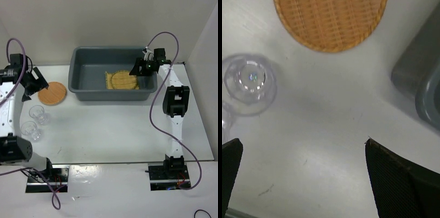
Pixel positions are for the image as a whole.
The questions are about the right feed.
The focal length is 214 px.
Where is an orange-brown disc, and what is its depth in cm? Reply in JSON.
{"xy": [330, 12], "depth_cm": 33.4}
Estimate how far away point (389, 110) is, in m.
0.424
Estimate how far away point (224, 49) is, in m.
0.339
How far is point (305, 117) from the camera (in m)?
0.400
